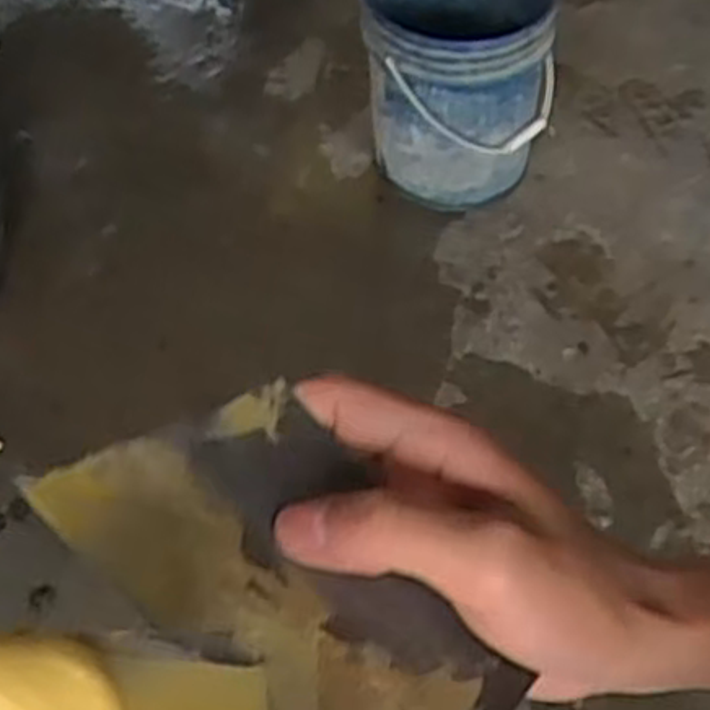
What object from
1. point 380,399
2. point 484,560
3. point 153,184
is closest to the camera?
point 484,560

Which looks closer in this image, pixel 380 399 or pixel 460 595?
pixel 460 595

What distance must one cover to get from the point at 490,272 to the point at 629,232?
239mm

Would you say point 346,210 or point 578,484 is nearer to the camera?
point 578,484

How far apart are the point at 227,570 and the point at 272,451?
38 mm

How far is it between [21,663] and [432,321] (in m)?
1.59

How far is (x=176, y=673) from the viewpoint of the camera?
234 mm

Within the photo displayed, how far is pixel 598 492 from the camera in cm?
153.3

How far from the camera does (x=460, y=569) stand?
28.7 cm

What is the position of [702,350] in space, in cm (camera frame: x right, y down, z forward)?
(53.6, -0.6, 167.8)

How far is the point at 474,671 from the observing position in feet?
1.00

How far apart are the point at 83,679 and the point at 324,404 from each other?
0.13 meters

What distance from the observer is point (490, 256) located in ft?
5.85

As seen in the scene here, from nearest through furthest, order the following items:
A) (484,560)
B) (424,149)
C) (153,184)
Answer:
(484,560) < (424,149) < (153,184)

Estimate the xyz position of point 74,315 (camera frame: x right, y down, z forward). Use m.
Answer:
(-0.442, -0.062, 1.792)

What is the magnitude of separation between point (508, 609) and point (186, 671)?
0.09 metres

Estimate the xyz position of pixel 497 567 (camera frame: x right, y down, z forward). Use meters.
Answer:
(0.037, 0.056, 0.287)

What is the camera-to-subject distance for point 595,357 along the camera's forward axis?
167.5 cm

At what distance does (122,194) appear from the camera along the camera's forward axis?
1.91 m

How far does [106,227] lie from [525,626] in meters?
1.66

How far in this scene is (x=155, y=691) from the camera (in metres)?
0.23

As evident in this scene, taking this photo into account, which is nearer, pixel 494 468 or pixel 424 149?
pixel 494 468

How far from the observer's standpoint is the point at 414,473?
316 millimetres
